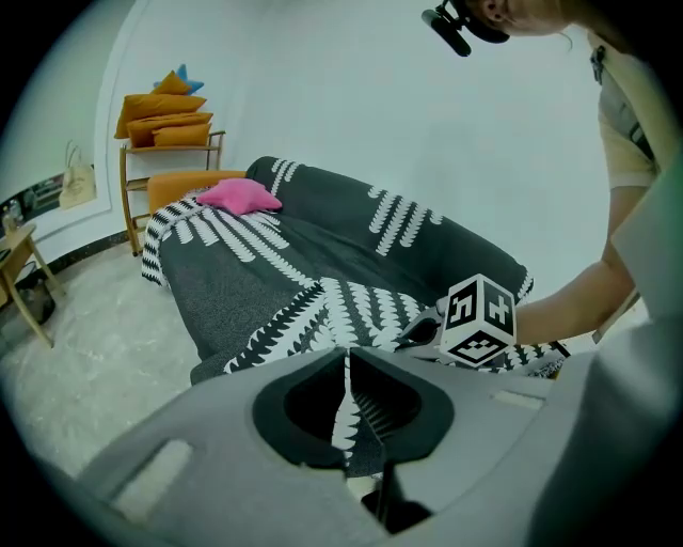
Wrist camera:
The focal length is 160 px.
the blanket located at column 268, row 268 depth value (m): 0.40
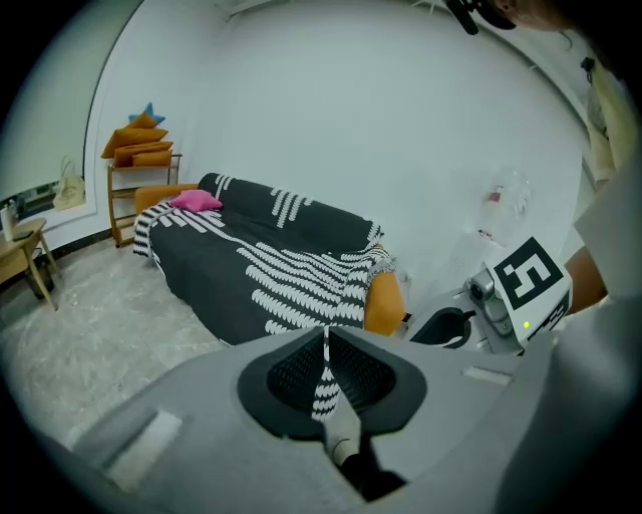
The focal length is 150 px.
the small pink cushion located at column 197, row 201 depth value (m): 0.83
